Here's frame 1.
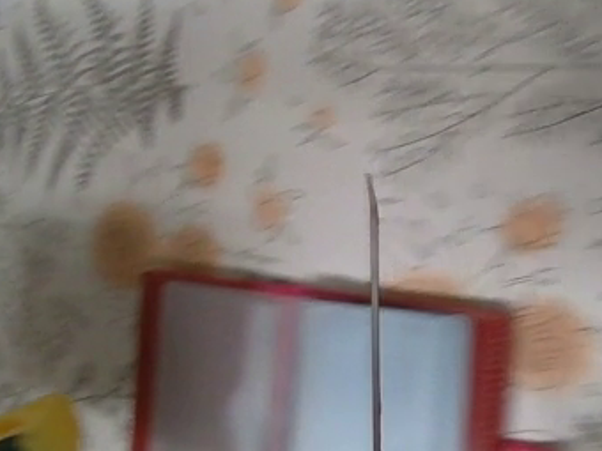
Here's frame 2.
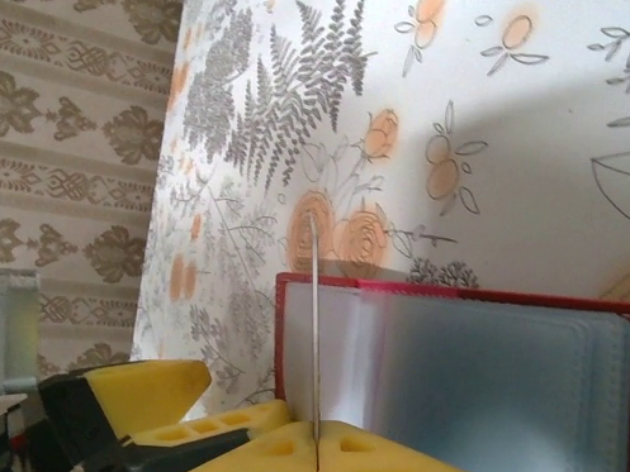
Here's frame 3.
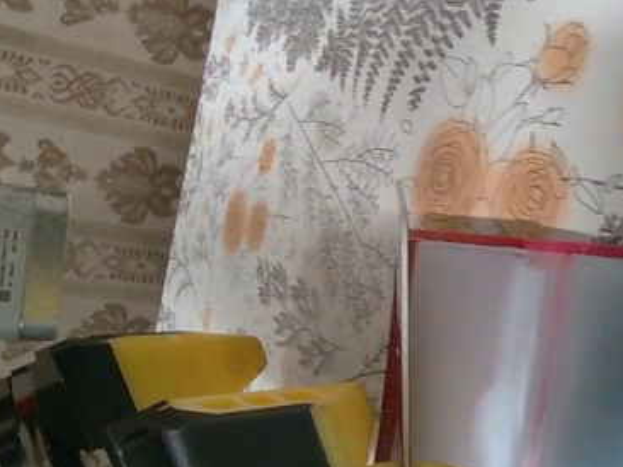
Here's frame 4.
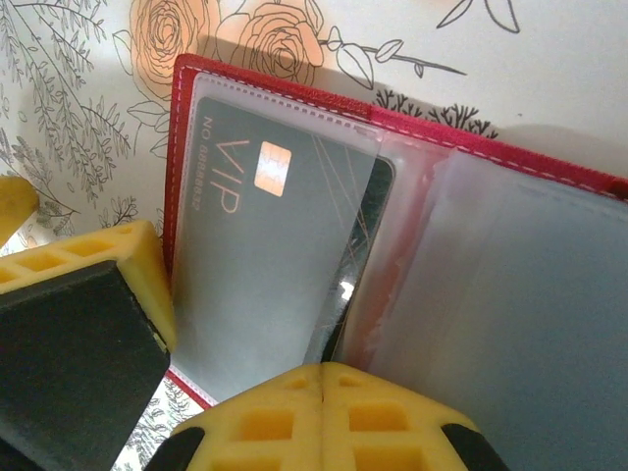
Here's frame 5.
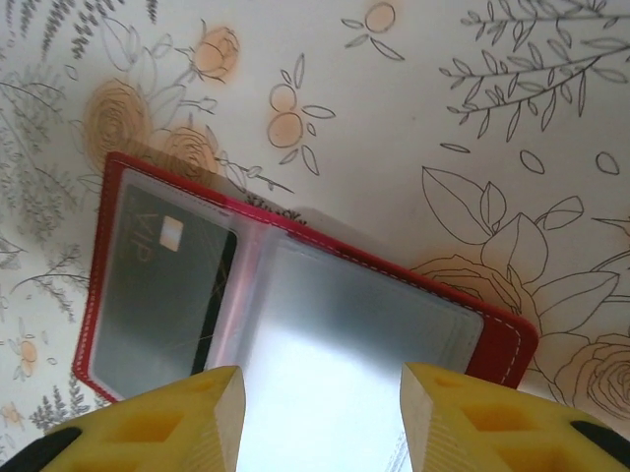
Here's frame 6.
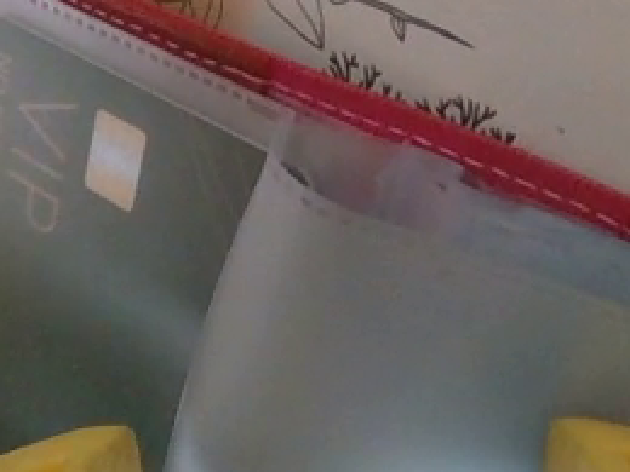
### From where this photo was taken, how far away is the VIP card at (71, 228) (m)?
0.130 m.

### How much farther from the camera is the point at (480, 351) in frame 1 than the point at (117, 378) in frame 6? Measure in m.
0.089 m.

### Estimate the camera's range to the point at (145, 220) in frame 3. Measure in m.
0.618 m.

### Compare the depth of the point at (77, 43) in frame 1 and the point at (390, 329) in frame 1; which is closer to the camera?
The point at (390, 329) in frame 1.

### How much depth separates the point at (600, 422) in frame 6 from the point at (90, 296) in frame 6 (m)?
0.041 m.

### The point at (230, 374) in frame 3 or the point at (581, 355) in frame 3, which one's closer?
The point at (581, 355) in frame 3.

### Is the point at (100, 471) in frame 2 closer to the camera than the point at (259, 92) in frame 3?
Yes.

